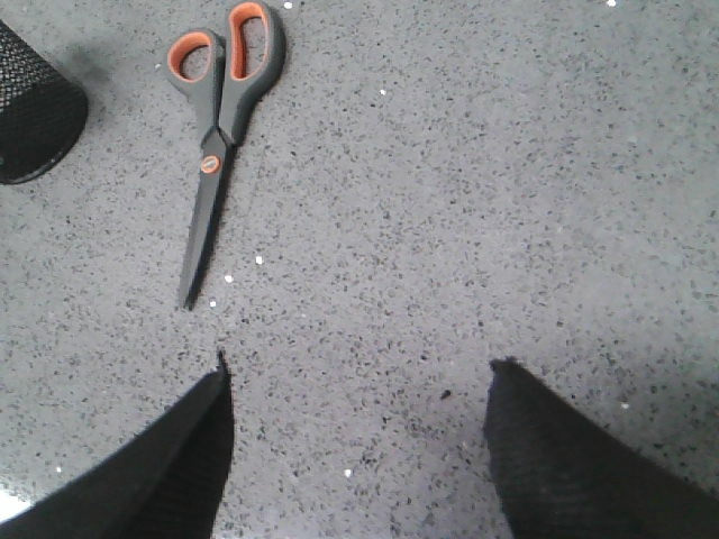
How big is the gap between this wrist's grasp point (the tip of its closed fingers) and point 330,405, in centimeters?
11.9

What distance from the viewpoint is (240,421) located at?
241mm

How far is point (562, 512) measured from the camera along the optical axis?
80 millimetres

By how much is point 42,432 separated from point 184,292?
0.10 metres

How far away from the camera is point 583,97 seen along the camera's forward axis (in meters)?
0.26

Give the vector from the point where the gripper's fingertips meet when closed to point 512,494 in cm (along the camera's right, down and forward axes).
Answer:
(2.6, 1.1, -1.6)

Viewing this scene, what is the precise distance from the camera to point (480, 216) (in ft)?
0.81

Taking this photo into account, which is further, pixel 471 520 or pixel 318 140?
pixel 318 140

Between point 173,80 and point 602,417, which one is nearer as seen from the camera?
point 602,417

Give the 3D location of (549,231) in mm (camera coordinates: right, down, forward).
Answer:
(79, -11, 235)

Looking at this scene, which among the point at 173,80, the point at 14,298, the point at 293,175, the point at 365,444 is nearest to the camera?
the point at 365,444

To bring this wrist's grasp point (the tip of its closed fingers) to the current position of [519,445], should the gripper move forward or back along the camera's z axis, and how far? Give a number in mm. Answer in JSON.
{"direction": "back", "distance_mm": 21}

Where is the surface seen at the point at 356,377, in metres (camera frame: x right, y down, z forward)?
(-0.003, 0.051, 0.233)

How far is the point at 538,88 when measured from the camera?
0.27 m

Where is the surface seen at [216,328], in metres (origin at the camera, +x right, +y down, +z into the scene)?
(-0.071, 0.034, 0.265)

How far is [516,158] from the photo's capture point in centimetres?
25.4

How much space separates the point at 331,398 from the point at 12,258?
224 mm

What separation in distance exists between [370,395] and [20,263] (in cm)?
23.1

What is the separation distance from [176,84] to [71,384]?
182 millimetres

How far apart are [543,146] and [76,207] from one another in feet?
0.87

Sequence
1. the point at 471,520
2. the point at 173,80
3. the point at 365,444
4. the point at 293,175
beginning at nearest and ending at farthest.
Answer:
the point at 471,520, the point at 365,444, the point at 293,175, the point at 173,80

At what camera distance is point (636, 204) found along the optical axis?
0.23 metres

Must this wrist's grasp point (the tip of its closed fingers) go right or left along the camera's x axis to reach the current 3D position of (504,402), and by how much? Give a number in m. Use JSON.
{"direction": "right", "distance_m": 0.025}

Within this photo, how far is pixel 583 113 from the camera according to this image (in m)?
0.25

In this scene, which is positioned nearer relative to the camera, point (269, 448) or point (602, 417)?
point (602, 417)

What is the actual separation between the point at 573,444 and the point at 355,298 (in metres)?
0.17

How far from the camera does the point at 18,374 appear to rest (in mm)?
290
